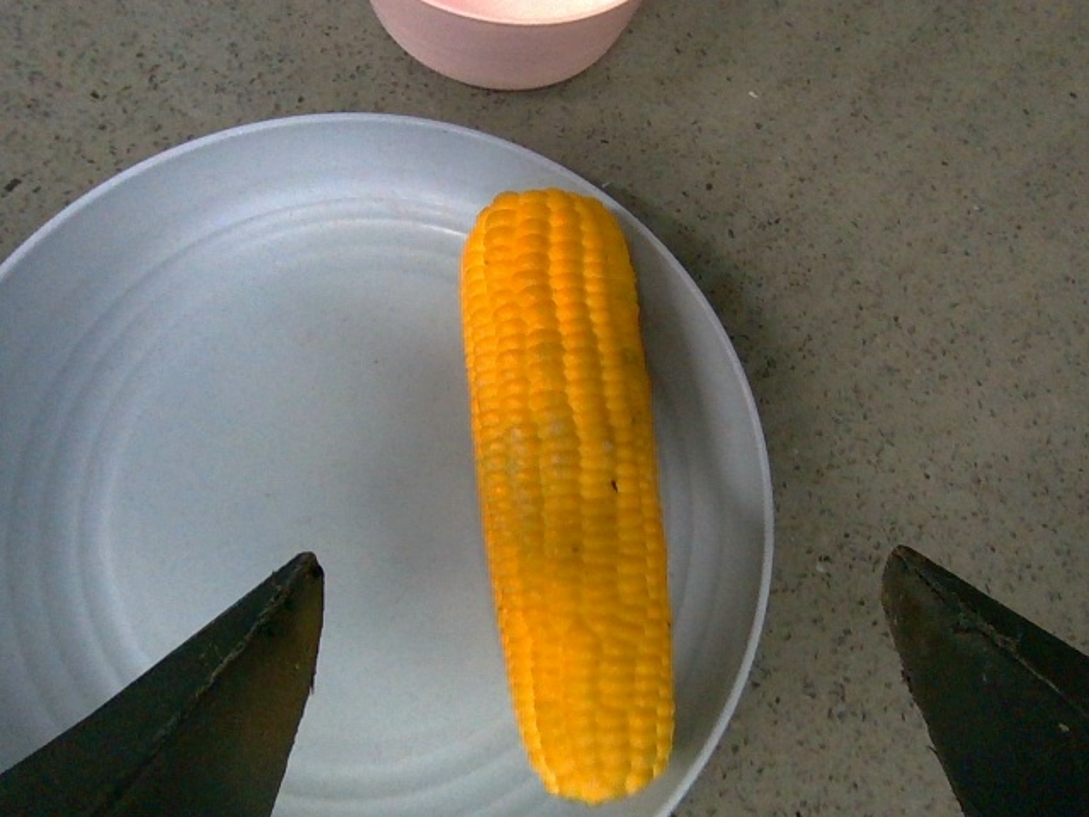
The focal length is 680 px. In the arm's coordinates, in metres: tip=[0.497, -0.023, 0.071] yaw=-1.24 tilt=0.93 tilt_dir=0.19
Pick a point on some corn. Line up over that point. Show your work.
Corn: at (550, 307)
Where the gripper would land: (521, 616)
Offset right in the image ≈ 0.003 m
Offset up in the image ≈ 0.075 m
Image right, in the arm's axes = (cos(yaw), sin(yaw)) = (cos(-1.24), sin(-1.24)) = (0.325, -0.946)
Image up, in the arm's axes = (-sin(yaw), cos(yaw)) = (0.946, 0.325)
Move = offset right × image right + offset up × image up = 0.003 × (0.325, -0.946) + 0.075 × (0.946, 0.325) = (0.072, 0.022) m
Target = tip + move = (0.497, -0.023) + (0.072, 0.022) = (0.569, -0.001) m
Length of the move = √(0.072² + 0.022²) = 0.075 m
Lined up before moving (within 0.02 m)? 0.075 ≥ 0.02, so no
